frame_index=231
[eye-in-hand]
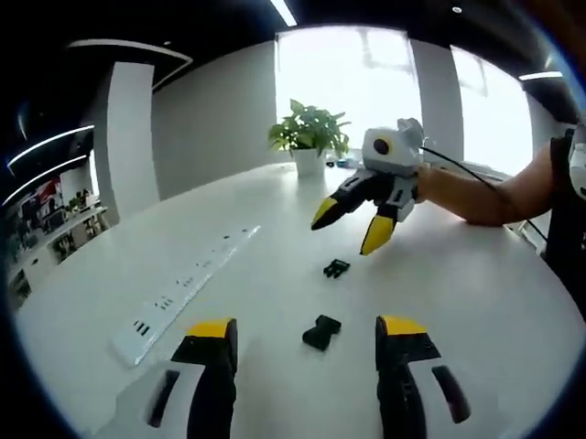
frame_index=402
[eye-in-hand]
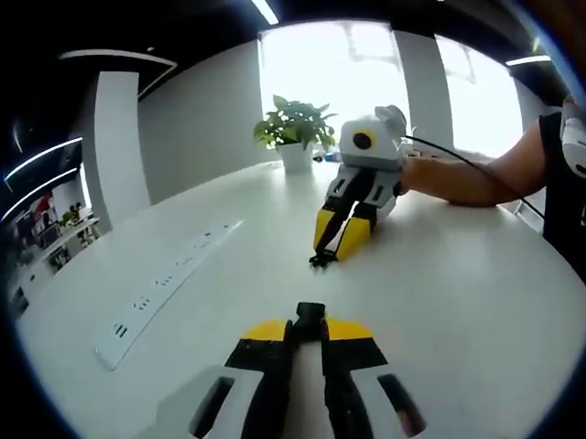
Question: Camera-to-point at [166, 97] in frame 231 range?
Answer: 2.000 meters.

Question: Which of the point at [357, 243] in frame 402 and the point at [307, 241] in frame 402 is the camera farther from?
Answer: That would be the point at [307, 241] in frame 402.

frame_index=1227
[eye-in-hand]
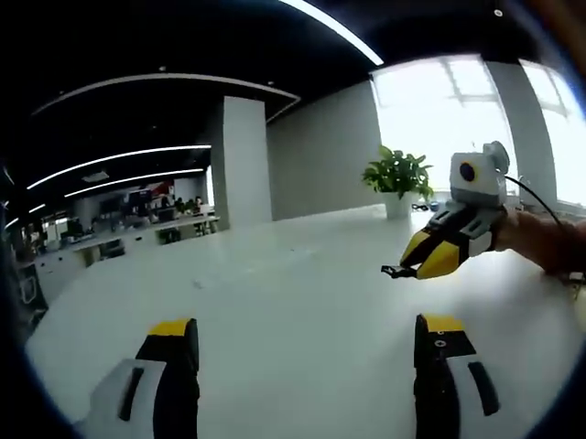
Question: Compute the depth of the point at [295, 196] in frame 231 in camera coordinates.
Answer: The depth is 0.529 meters.

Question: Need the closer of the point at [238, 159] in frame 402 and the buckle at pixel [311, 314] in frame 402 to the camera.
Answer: The closer one is the buckle at pixel [311, 314] in frame 402.

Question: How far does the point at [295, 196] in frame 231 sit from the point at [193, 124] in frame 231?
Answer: Looks like 2.661 meters.

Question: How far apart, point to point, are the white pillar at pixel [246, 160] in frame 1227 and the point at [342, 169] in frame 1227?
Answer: Best guess: 1.376 meters.

